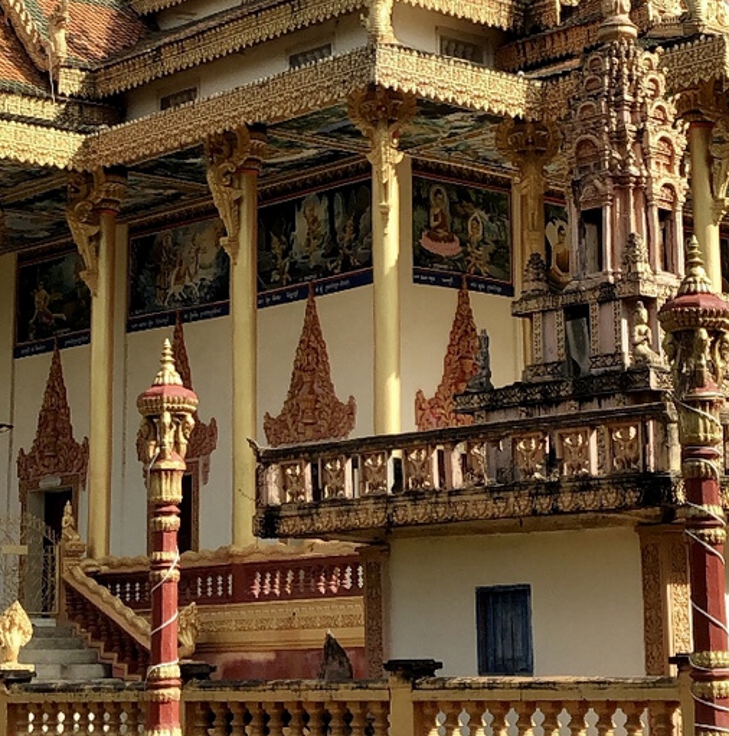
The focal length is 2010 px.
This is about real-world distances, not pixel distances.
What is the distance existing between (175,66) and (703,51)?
22.8 ft

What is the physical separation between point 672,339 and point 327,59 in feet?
31.5

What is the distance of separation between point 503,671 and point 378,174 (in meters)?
7.10

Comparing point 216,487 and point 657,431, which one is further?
point 216,487

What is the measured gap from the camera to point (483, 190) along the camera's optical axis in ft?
73.6

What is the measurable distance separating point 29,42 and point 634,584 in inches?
572

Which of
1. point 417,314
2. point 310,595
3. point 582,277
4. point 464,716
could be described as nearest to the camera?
point 464,716

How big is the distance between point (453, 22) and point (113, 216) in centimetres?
434

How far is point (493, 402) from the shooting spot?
13.6 m

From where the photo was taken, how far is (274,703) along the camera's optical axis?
38.9ft

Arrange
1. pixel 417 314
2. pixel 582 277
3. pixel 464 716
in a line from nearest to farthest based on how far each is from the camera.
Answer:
1. pixel 464 716
2. pixel 582 277
3. pixel 417 314

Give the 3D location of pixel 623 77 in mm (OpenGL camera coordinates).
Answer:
(1732, 1949, -13407)

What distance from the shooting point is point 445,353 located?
2168cm

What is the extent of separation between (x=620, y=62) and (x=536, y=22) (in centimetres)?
859

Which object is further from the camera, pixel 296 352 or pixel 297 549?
pixel 296 352

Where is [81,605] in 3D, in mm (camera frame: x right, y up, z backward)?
(-2826, -2372, -20144)

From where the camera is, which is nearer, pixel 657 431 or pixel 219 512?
pixel 657 431

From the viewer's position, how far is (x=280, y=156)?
21.6 m

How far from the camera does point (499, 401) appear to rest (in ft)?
44.3

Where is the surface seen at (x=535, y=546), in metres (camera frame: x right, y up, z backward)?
(1.06, -1.11, -12.47)

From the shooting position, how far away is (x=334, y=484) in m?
13.3

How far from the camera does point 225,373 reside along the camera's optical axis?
910 inches

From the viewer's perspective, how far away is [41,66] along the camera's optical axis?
79.0 ft
